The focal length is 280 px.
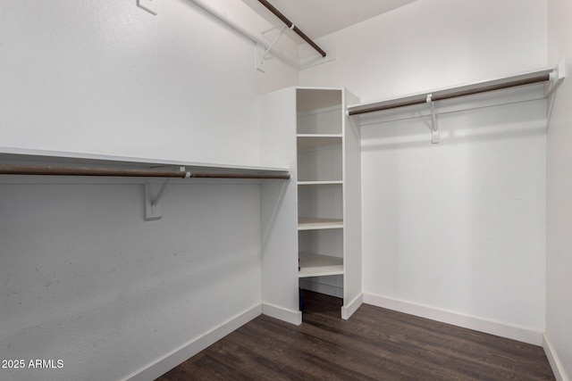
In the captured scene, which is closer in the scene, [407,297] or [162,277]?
[162,277]

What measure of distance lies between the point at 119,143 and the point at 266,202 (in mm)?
1114

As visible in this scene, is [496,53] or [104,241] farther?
[496,53]

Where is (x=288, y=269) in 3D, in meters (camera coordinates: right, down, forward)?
(0.02, 0.58, 2.04)

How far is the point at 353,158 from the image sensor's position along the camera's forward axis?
2203mm

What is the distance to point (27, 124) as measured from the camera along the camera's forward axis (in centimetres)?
107

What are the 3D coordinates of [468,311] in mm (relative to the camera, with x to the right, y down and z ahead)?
(1274, 847, 1920)

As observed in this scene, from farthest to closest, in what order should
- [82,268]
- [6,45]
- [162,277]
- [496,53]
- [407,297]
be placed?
[407,297] → [496,53] → [162,277] → [82,268] → [6,45]

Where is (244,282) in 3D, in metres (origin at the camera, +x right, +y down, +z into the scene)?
(-0.31, 0.69, 2.05)

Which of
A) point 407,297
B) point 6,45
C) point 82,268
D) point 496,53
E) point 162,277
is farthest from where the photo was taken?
point 407,297

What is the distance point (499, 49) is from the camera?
5.88 ft

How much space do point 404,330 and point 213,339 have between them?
4.25 ft

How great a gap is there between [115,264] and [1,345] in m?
0.44

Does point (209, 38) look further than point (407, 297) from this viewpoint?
No

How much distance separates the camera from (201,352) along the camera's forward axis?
1694 mm

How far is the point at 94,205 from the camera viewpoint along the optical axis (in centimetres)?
125

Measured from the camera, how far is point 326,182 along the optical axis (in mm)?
2021

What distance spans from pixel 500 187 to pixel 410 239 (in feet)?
2.23

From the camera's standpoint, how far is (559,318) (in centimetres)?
141

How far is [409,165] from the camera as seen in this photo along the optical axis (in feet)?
7.00

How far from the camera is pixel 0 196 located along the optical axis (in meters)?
1.01

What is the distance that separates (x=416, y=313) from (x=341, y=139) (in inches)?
57.7

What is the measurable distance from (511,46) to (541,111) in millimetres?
460
